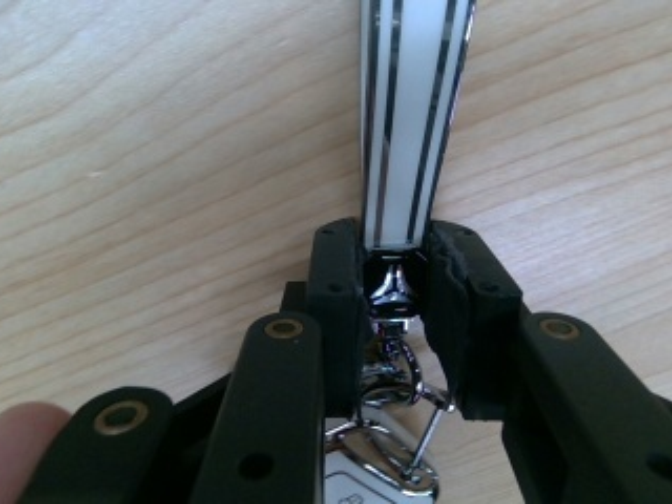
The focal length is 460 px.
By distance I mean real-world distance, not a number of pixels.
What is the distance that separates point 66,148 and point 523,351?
9.7cm

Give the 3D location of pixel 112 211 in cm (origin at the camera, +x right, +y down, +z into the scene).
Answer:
(-4.9, -0.9, 10.1)

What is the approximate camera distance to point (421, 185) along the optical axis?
0.086 meters

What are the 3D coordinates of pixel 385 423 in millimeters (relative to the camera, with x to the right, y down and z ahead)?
(11, 38, 100)

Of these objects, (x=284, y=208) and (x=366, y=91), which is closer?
(x=366, y=91)

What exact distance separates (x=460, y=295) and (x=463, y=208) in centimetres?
3.4

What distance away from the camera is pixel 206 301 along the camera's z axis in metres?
0.110

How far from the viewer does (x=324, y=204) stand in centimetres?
10.3

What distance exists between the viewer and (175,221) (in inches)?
4.04

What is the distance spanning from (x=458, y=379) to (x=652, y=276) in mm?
72

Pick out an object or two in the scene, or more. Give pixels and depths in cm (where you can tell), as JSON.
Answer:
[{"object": "silvery fob", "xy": [364, 481], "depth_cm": 9.6}, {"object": "key ring", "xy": [395, 389]}]

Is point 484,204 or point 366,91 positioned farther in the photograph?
point 484,204

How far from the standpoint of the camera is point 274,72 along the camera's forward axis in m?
0.093

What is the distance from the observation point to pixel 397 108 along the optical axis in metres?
0.078

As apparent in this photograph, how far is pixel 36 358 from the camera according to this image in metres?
0.112

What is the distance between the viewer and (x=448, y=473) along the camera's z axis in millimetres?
134
